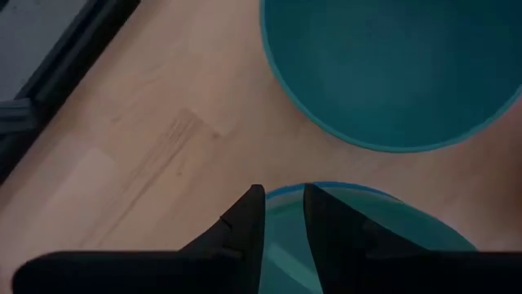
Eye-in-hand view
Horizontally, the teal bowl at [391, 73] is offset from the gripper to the right.
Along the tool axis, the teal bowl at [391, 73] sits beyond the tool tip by 10.5 centimetres.
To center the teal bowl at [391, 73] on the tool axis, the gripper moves 8.5 centimetres to the right and 4.1 centimetres up.
